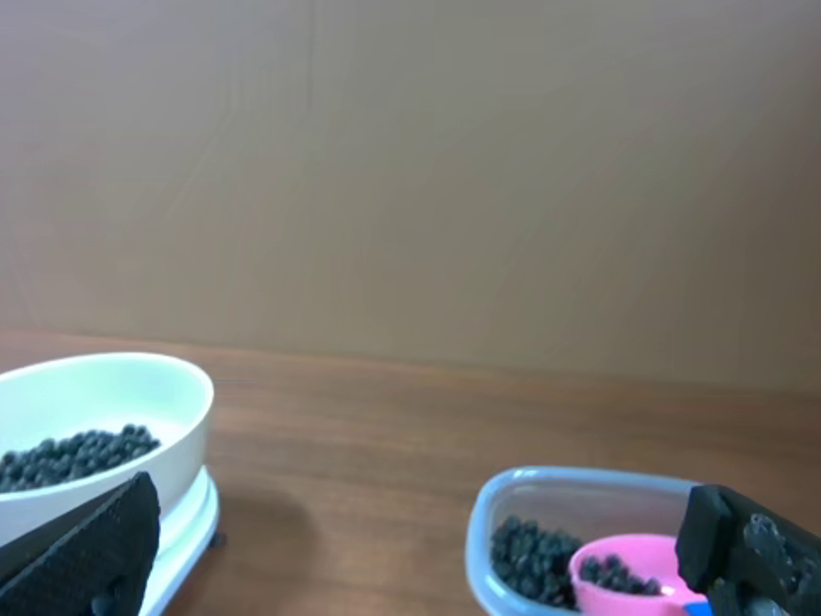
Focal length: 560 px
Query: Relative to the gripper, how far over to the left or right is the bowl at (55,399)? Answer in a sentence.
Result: The lateral shift required before the jaws line up with the bowl at (55,399) is 0.269 m left.
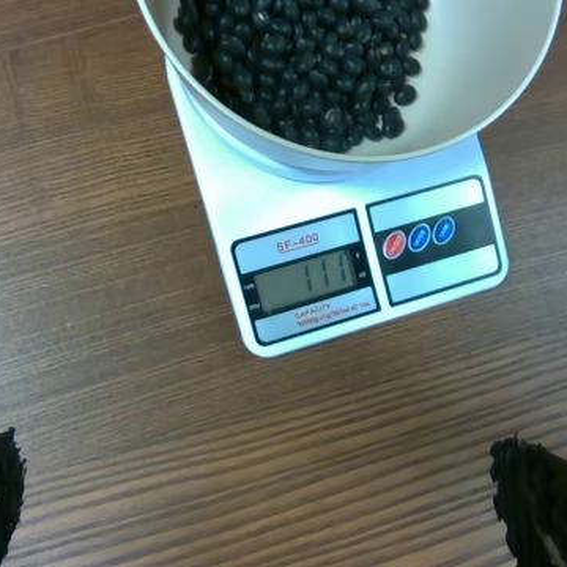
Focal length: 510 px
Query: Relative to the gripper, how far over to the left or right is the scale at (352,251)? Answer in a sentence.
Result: The lateral shift required before the jaws line up with the scale at (352,251) is 0.042 m right.
